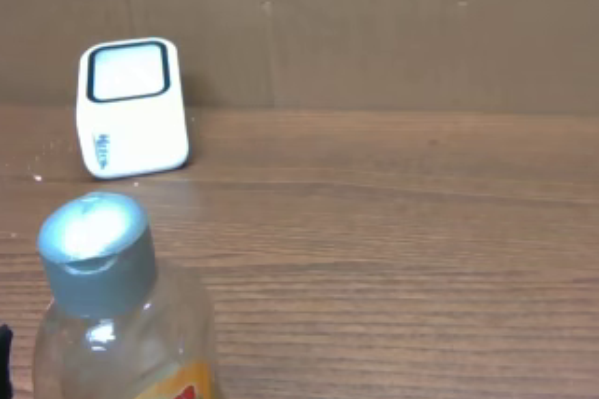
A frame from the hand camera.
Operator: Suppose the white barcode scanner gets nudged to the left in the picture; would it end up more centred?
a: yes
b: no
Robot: b
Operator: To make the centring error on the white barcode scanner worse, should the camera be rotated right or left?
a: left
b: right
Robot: b
